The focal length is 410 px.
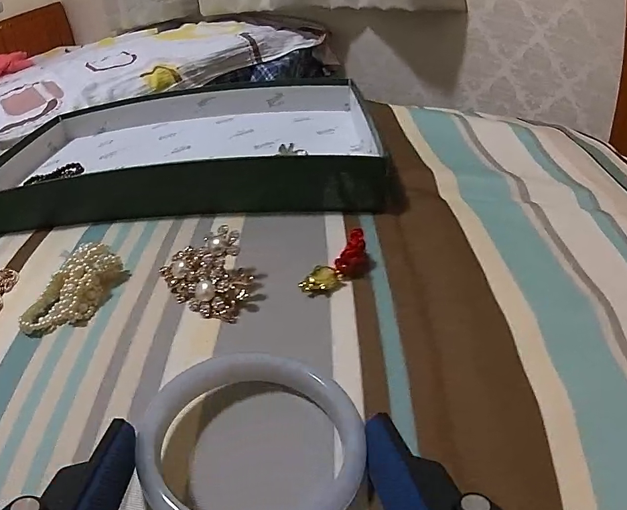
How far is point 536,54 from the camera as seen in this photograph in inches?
26.08

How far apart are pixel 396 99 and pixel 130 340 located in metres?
0.952

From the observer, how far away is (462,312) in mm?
171

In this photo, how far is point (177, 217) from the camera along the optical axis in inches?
9.50

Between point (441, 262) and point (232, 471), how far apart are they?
0.140 metres

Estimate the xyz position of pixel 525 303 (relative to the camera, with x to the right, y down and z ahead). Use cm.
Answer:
(10.2, 1.9, 17.6)

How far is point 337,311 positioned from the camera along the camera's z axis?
6.79 inches

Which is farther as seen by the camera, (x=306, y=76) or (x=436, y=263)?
(x=306, y=76)

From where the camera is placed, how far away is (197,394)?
12.3cm

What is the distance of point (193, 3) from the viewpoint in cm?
119.1

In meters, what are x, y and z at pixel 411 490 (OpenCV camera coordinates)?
(0.024, 0.050, 0.079)

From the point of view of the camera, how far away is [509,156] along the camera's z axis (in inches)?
13.01

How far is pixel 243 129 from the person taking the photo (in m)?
0.366

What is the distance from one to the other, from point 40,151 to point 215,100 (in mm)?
195

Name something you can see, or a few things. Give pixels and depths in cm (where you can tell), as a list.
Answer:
- pale bangle [250,458]
- striped bedspread [528,332]: 16.1 cm

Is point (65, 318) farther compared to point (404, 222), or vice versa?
point (404, 222)

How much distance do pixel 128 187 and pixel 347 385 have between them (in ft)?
0.570

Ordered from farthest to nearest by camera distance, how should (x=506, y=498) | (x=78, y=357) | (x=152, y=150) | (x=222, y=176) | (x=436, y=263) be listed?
(x=152, y=150) → (x=222, y=176) → (x=436, y=263) → (x=78, y=357) → (x=506, y=498)
